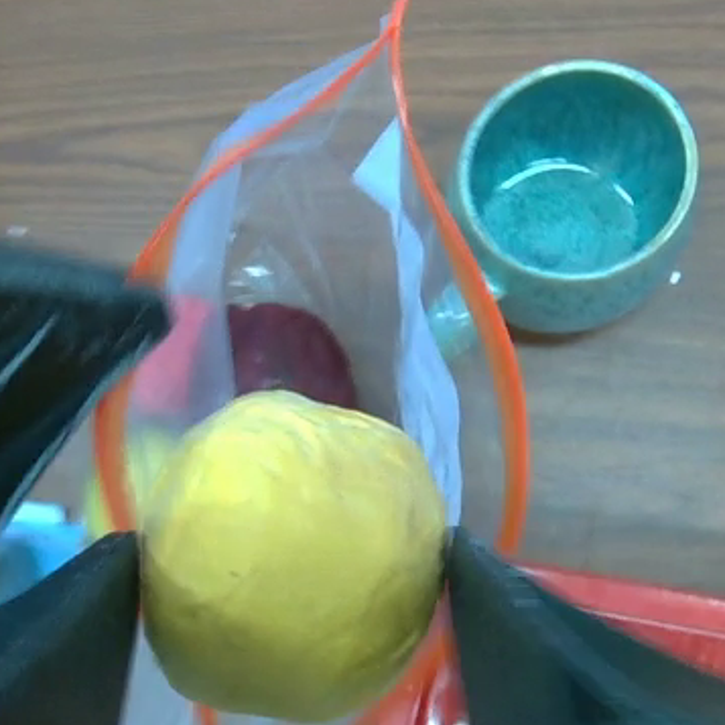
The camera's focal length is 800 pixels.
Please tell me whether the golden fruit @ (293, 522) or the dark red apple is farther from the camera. The dark red apple.
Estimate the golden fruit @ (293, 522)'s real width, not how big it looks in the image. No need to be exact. About 50 millimetres.
